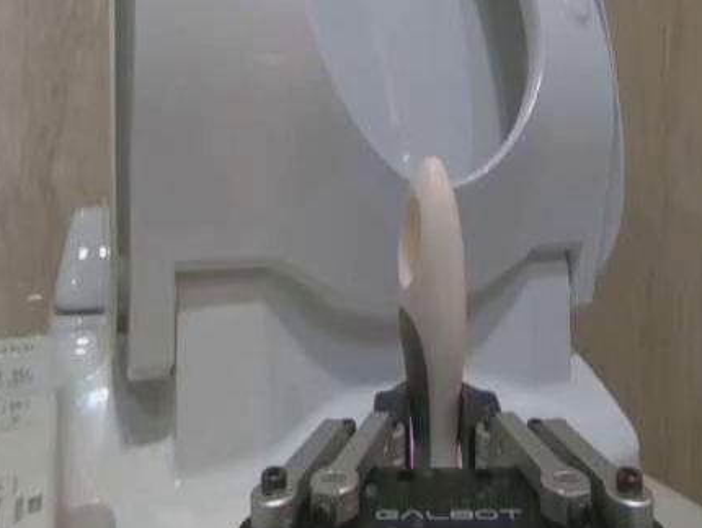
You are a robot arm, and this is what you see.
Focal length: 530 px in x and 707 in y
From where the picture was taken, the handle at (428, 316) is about 17.4 cm away.
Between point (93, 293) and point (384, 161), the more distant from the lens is point (93, 293).
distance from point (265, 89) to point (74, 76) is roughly 36.7 cm
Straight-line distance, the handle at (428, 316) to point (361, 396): 21.7 cm.
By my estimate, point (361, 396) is 38.3 cm from the camera.
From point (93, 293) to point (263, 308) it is 16.3 cm.
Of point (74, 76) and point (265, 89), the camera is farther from point (74, 76).
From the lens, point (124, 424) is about 31.2 cm away.
